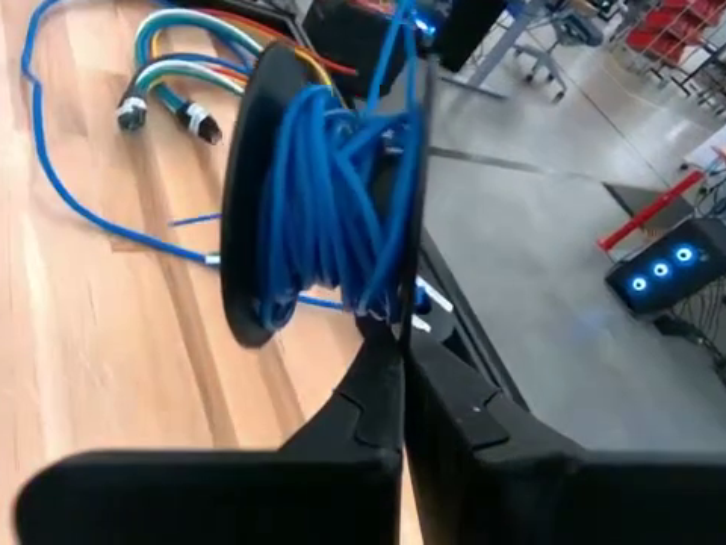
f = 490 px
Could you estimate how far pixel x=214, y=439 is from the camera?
I'd estimate 25.8cm.
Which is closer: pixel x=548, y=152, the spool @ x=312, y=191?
That would be the spool @ x=312, y=191.
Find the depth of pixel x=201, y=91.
The depth is 42.7cm.
